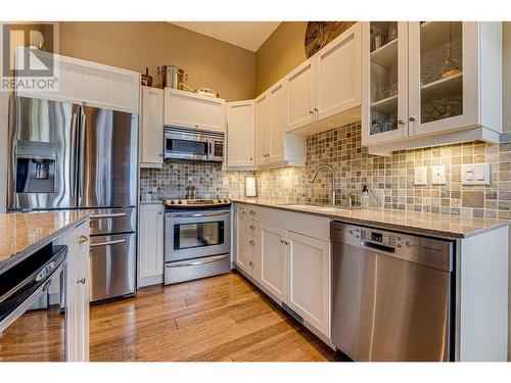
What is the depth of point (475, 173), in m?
1.310
